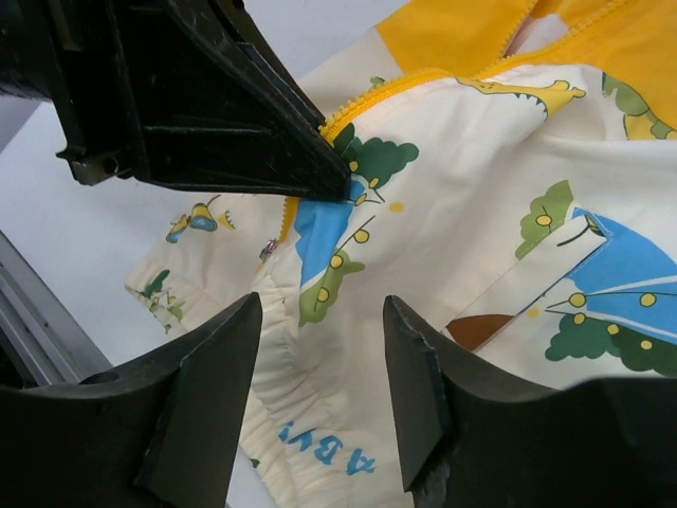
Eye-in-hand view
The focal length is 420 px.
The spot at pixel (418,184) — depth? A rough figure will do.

Somewhere near 0.15 m.

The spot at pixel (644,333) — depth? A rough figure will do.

Somewhere near 0.15 m.

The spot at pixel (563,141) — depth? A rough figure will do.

Somewhere near 0.16 m.

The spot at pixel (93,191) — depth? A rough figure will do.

Somewhere near 0.45 m.

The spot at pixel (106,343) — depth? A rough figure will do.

Somewhere near 0.34 m.

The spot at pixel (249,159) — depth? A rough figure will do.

Somewhere near 0.16 m.

